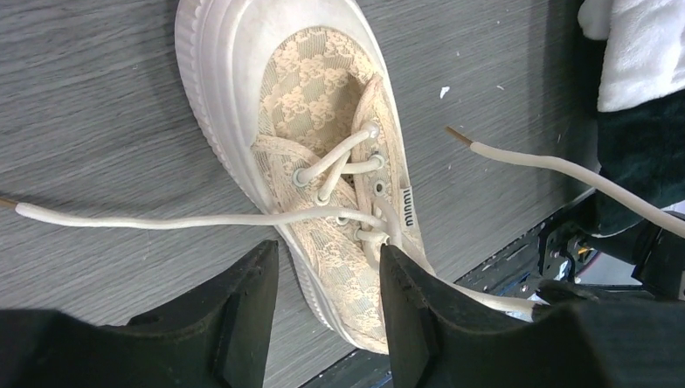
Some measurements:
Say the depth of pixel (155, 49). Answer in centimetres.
16.8 cm

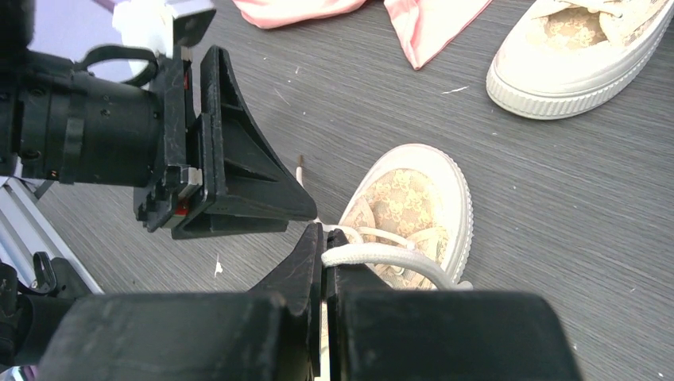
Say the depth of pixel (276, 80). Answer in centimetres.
41.7 cm

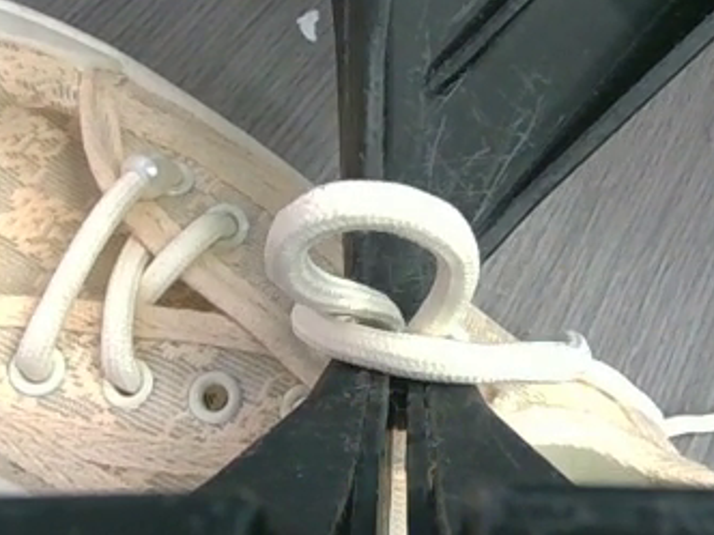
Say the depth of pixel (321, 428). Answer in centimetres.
10.0 cm

